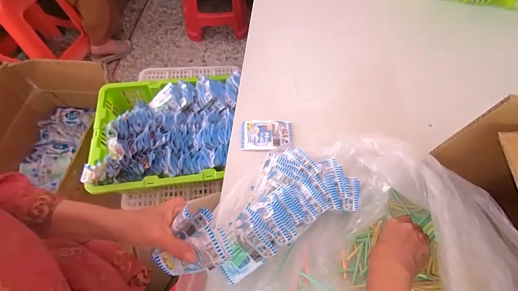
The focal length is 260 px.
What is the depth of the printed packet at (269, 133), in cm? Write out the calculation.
Edges: (240, 135), (292, 136)
Real size ≈ 10.9 cm
Apparent size = √((292 - 240)² + (136 - 135)²) = 52 px
Distance from the camera = focal length × real size / apparent size = 260 × 10.9 / 52 = 54.5 cm
